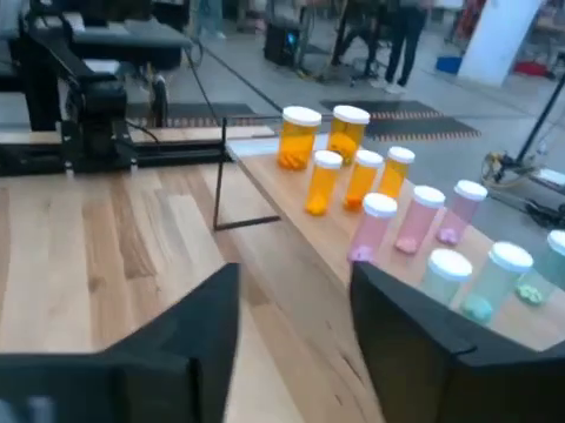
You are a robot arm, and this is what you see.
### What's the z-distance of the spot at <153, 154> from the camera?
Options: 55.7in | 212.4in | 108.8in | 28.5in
28.5in

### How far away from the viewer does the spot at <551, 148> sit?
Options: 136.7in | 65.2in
136.7in

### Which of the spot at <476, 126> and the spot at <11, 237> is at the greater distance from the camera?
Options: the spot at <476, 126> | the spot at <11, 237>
the spot at <476, 126>

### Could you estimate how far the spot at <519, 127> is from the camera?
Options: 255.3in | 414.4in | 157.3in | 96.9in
157.3in

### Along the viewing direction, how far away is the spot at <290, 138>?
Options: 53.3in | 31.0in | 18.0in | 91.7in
18.0in

